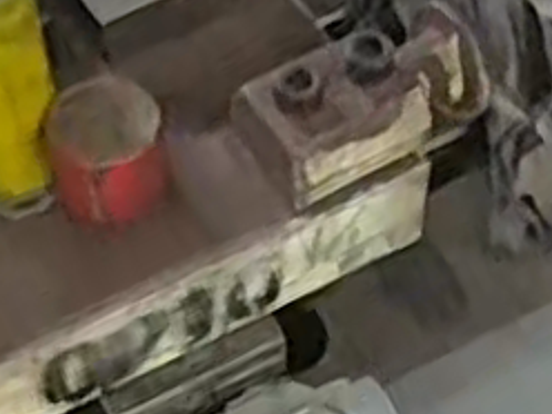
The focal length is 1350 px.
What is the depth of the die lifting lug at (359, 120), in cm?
49.7
